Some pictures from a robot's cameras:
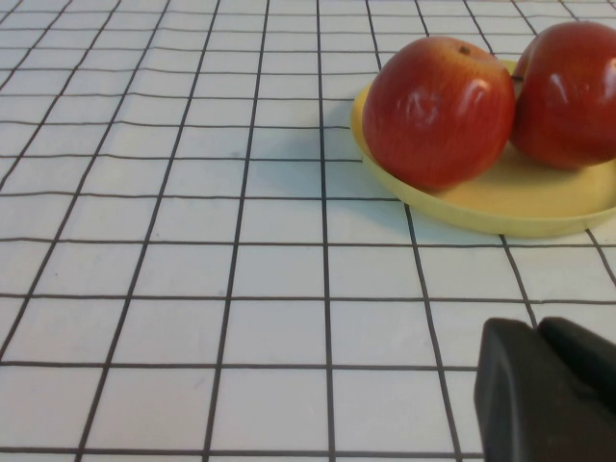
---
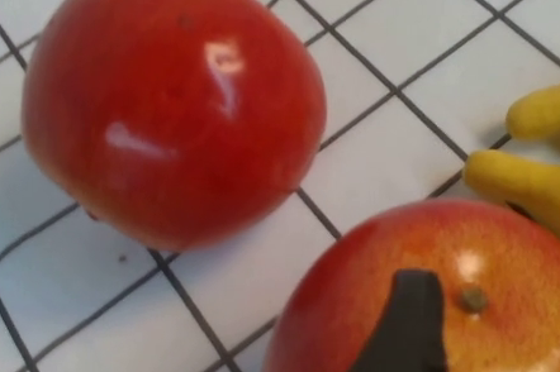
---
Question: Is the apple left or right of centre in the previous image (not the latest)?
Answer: right

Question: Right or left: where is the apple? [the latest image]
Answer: left

